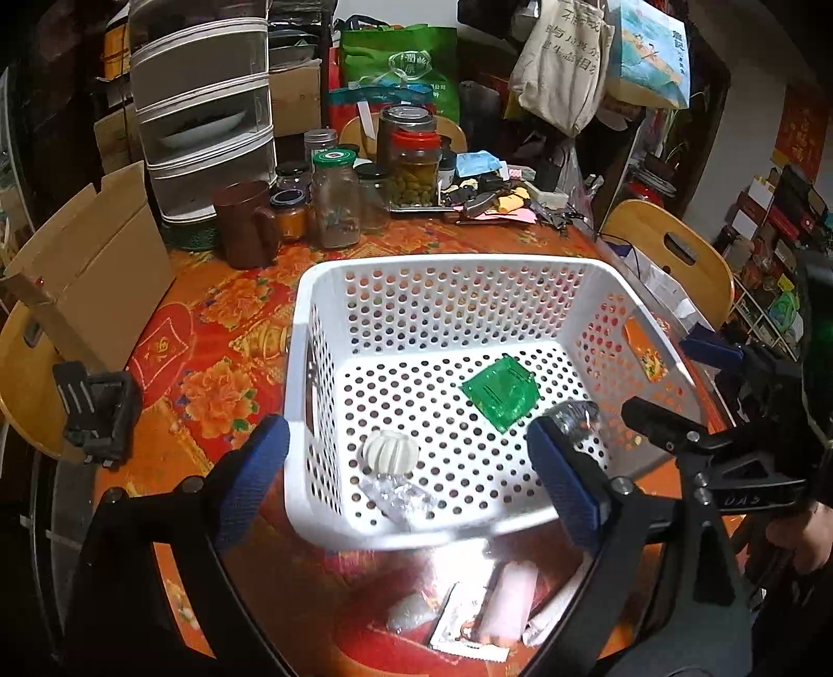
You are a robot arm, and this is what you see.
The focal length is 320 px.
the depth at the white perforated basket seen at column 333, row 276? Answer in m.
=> That's 0.255 meters.
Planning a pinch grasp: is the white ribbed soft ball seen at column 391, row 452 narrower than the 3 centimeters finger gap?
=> no
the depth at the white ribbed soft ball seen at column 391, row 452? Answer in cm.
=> It's about 23.7 centimeters away.
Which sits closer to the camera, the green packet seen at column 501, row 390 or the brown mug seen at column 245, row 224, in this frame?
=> the green packet
